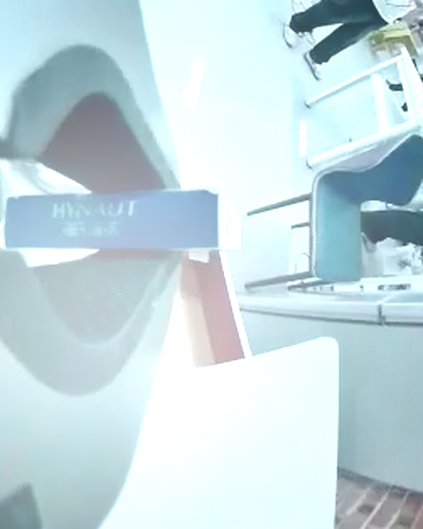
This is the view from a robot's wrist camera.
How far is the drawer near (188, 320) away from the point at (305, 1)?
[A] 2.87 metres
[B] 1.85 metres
A
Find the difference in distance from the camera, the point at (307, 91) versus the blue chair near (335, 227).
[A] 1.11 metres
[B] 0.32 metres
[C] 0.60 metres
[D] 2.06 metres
C
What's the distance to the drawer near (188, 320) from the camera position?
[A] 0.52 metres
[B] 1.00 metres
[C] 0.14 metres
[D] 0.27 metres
A
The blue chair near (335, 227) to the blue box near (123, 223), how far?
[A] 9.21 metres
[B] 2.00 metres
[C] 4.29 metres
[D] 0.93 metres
D
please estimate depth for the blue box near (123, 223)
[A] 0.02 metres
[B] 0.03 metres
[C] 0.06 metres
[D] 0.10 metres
D
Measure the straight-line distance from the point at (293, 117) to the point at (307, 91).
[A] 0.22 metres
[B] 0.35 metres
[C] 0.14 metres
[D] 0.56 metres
B
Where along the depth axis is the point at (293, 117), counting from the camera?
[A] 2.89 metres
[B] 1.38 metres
B
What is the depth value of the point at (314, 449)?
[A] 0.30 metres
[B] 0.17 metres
A
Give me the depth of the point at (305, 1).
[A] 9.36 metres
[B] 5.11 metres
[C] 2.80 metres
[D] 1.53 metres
D
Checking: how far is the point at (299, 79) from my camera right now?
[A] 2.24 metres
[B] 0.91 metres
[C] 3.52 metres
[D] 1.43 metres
D
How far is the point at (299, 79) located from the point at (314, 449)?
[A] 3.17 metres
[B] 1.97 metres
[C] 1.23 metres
B
